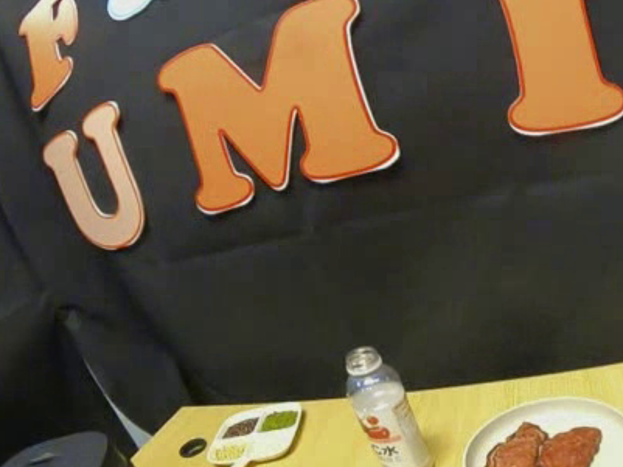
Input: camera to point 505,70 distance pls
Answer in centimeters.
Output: 59.3 cm.
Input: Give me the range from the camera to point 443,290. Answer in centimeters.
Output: 72.6 cm.
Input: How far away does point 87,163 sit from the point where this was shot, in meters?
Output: 0.969 m.
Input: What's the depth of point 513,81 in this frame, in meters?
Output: 0.592 m.
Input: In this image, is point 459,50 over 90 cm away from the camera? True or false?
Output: False.
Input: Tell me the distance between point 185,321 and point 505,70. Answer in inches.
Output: 30.8 in.
